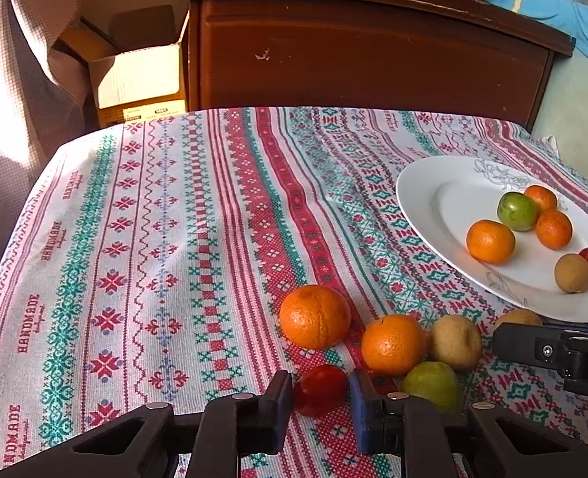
Operator: For my depth test, please say which of the spot at column 65, row 298 and the tan fruit located at column 455, row 341 is the farther object.
Robot: The spot at column 65, row 298.
Operator: Quick one: depth of the spot at column 536, row 99, in cm?
Robot: 45.7 cm.
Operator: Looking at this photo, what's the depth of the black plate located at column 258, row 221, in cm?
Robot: Can't see any black plate.
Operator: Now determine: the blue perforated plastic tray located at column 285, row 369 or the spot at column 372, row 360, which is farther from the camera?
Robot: Not visible.
Operator: Do you see a patterned cloth anywhere?
Robot: Yes.
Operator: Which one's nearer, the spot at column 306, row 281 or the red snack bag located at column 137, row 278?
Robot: No red snack bag in this image.
Operator: Locate a green fruit with one point.
Robot: column 430, row 385
Operator: How far is the spot at column 268, row 15 away from the spot at column 197, row 141, in cm?
Robot: 14.7 cm.
